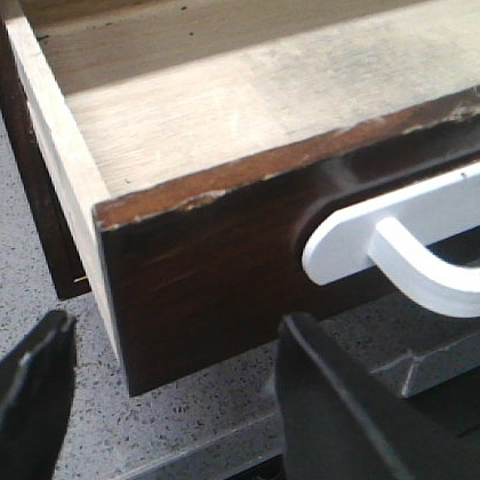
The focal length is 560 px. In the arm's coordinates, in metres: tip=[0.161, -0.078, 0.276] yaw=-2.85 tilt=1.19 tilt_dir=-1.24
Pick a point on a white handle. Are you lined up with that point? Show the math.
White handle: pixel (446, 288)
Where the gripper would land if it went straight down: below the image
Gap right in the image ≈ 0.067 m
Gap up in the image ≈ 0.025 m
Image right, in the arm's axes = (cos(yaw), sin(yaw)) = (cos(-2.85), sin(-2.85)) = (-0.958, -0.287)
Image up, in the arm's axes = (-sin(yaw), cos(yaw)) = (0.287, -0.958)
Move = gap right × image right + gap up × image up = 0.067 × (-0.958, -0.287) + 0.025 × (0.287, -0.958) = (-0.057, -0.043) m
Target = tip + move = (0.161, -0.078) + (-0.057, -0.043) = (0.104, -0.121) m
Distance to move = √((-0.057)² + (-0.043)²) = 0.071 m
Lined up (within 0.02 m)? 0.071 ≥ 0.02, so no
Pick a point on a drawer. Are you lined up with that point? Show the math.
Drawer: pixel (217, 93)
Where the gripper would land if it went straight down: below the image
Gap right in the image ≈ 0.019 m
Gap up in the image ≈ 0.194 m
Image right, in the arm's axes = (cos(yaw), sin(yaw)) = (cos(-2.85), sin(-2.85)) = (-0.958, -0.287)
Image up, in the arm's axes = (-sin(yaw), cos(yaw)) = (0.287, -0.958)
Move = gap right × image right + gap up × image up = 0.019 × (-0.958, -0.287) + 0.194 × (0.287, -0.958) = (0.037, -0.191) m
Target = tip + move = (0.161, -0.078) + (0.037, -0.191) = (0.198, -0.269) m
Distance to move = √(0.037² + (-0.191)²) = 0.195 m
Lined up (within 0.02 m)? 0.195 ≥ 0.02, so no
